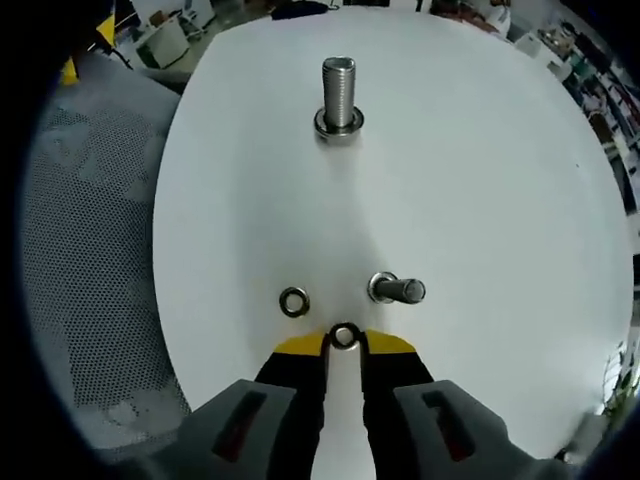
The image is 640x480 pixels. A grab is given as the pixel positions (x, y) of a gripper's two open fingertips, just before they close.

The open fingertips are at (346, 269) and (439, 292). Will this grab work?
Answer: Yes

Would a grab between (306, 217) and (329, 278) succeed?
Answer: No

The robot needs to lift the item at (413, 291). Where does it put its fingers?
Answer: [[347, 285], [435, 292]]

